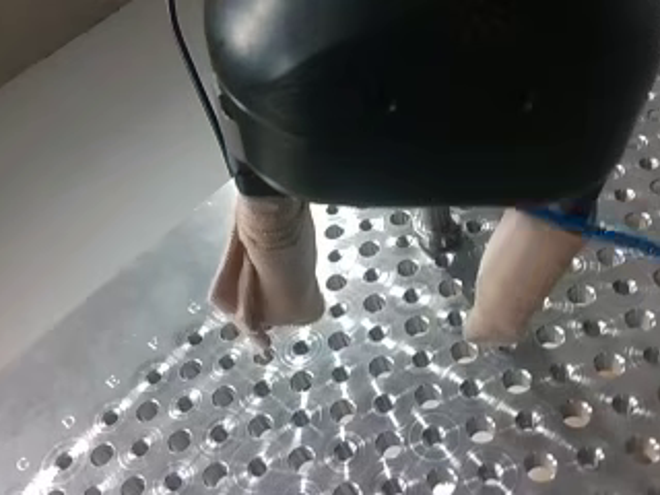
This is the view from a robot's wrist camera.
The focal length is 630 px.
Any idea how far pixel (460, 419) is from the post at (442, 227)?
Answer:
about 7.6 cm
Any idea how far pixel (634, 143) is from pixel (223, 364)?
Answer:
about 18.4 cm
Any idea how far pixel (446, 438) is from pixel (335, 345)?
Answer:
about 5.4 cm
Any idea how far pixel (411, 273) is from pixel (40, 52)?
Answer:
about 238.2 cm
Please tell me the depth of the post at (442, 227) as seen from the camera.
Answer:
about 23.6 cm
